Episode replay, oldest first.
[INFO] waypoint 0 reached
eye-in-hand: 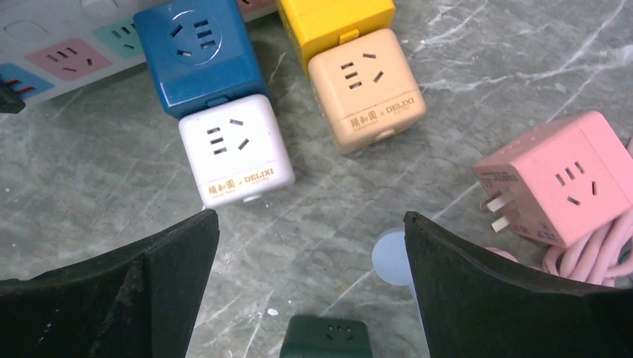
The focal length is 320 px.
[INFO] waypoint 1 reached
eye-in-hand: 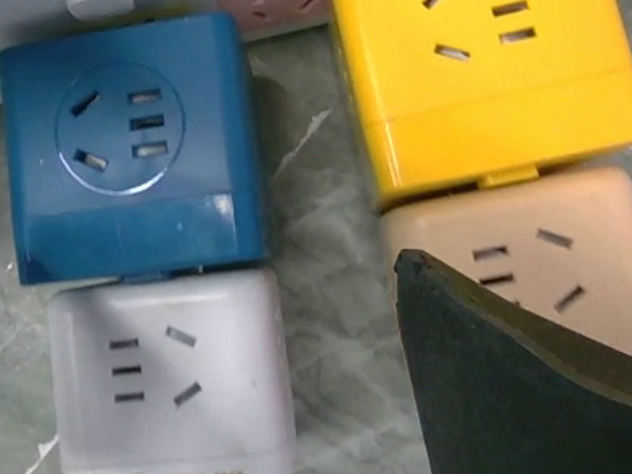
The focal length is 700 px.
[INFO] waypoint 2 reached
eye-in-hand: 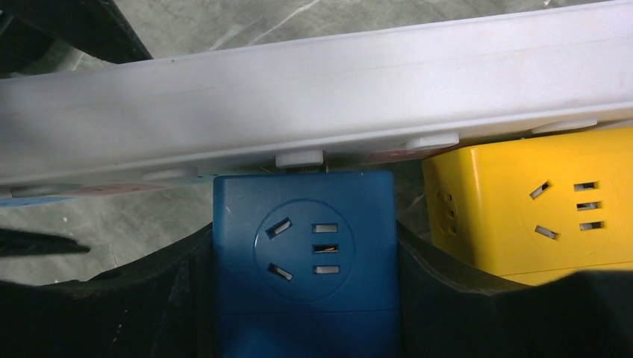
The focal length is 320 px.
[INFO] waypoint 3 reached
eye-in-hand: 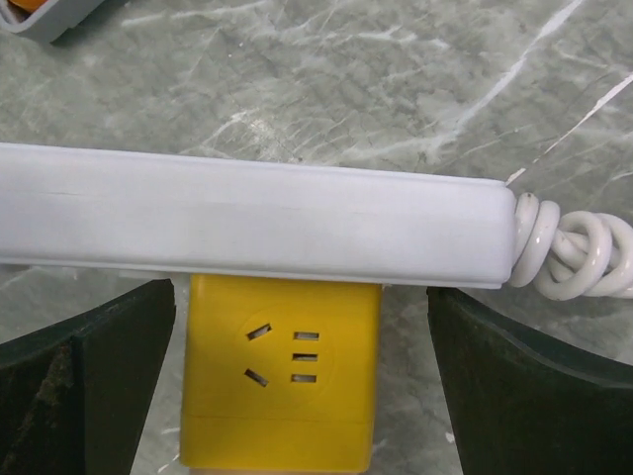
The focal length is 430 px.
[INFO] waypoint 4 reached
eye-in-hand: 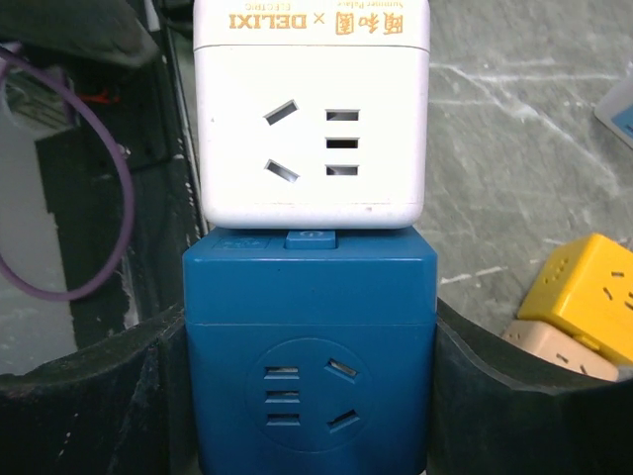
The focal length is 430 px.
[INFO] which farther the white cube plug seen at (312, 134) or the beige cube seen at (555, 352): the beige cube
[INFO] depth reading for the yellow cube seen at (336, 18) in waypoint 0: 18 cm
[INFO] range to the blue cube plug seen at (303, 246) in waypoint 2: 10 cm
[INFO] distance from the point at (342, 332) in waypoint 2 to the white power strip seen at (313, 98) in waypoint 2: 7 cm
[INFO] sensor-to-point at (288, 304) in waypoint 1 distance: 22 cm
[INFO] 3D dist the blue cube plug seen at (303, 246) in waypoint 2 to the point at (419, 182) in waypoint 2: 10 cm
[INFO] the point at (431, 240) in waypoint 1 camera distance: 16 cm
